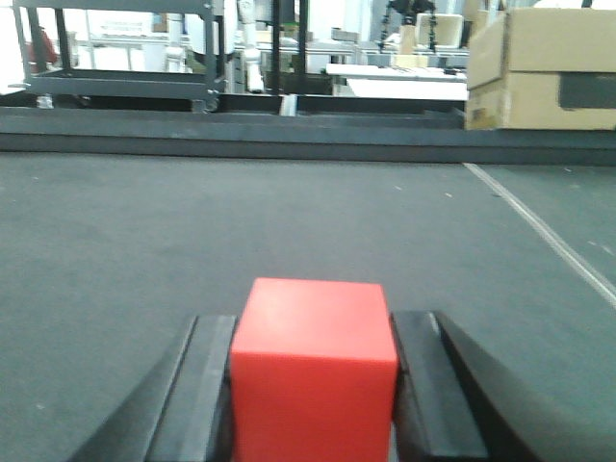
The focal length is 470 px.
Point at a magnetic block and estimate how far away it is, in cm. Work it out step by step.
Location: (315, 360)
Edges: (231, 370), (396, 370)
Apparent span = 396 - 231 = 165 px
Physical span ~ 3.3 cm
Distance = focal length * physical span / apparent span = 470 * 3.3 / 165 = 9.4 cm
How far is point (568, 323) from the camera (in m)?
0.526
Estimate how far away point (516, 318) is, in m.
0.538
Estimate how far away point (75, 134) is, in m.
1.043
